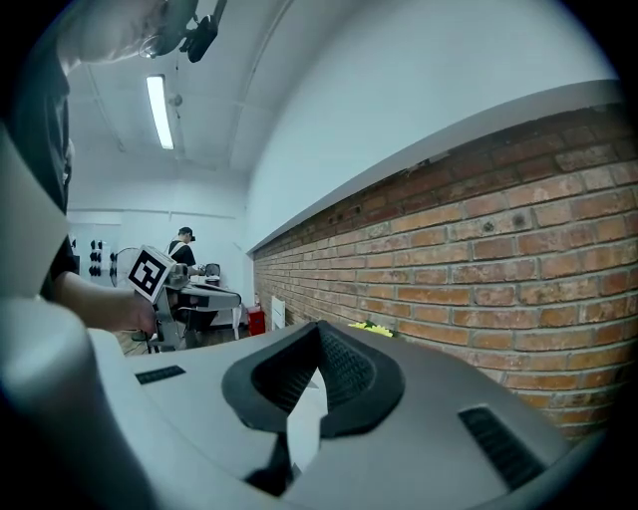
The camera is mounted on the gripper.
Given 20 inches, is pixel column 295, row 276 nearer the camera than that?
No

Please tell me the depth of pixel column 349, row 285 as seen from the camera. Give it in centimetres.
67.3 centimetres

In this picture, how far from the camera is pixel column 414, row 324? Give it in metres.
0.417 metres

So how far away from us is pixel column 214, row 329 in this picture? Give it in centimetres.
218.3 centimetres

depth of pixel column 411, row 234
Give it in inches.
17.7 inches

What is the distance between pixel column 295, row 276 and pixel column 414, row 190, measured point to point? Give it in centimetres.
94.6 centimetres

